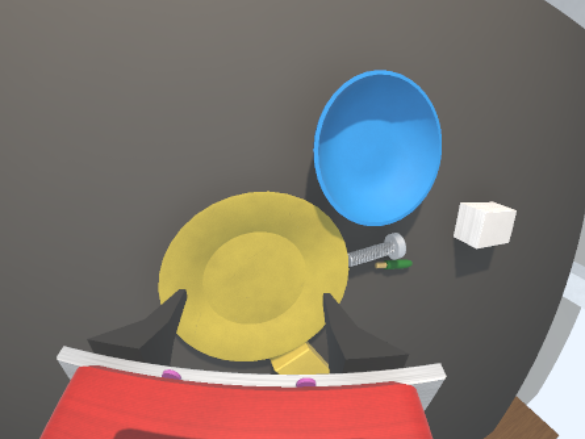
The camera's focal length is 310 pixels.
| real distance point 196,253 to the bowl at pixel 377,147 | 6.3 inches |
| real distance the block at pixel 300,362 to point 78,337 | 7.8 inches |
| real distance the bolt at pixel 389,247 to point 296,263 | 3.2 inches |
